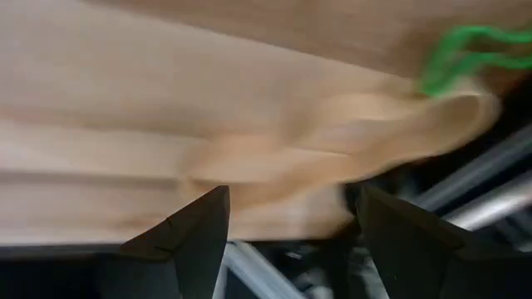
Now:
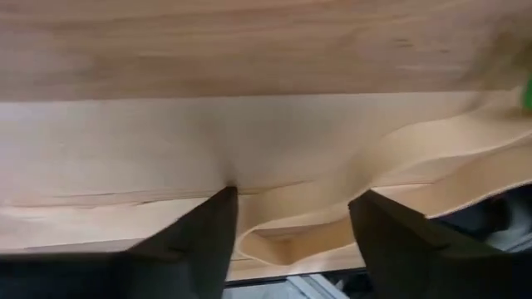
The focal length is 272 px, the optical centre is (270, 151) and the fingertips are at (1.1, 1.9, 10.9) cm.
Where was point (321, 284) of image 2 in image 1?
[251, 257]
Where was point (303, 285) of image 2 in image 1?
[235, 255]
